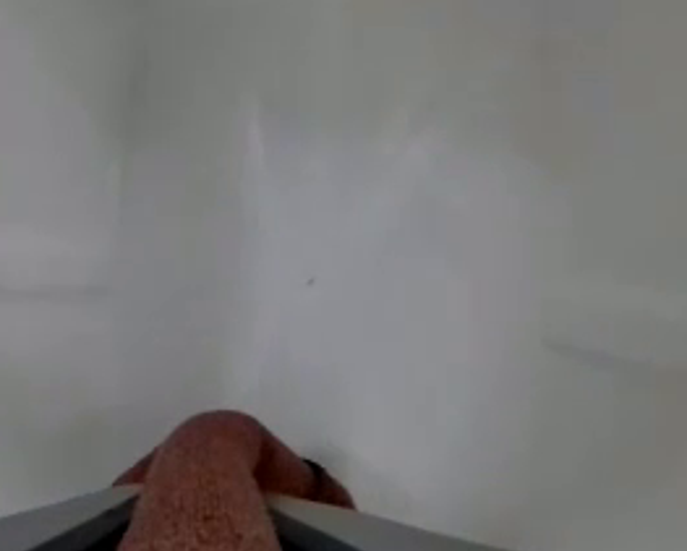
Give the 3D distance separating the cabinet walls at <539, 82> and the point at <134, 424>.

Around 9.2 inches

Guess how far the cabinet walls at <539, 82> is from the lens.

Around 6.2 inches

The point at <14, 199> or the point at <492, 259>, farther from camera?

The point at <492, 259>

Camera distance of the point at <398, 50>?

Around 6.4 inches

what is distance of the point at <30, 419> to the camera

Around 5.0 inches

